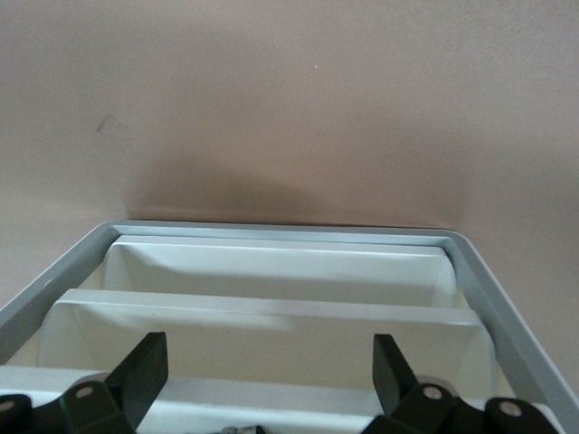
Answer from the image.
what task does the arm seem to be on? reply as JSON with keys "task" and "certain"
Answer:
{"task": "possibly working with the white drawer-like unit below the gripper", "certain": false}
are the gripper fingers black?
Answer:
Yes, they're black.
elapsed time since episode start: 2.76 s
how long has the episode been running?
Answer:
The episode has been running for 2.76 s.
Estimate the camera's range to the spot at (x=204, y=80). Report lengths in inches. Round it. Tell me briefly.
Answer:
Depth: 9 inches.
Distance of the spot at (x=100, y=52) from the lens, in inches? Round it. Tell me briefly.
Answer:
About 9 inches.
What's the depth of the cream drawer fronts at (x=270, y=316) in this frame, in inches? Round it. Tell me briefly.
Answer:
8 inches.
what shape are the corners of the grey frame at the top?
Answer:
The corners of the grey frame are rounded.
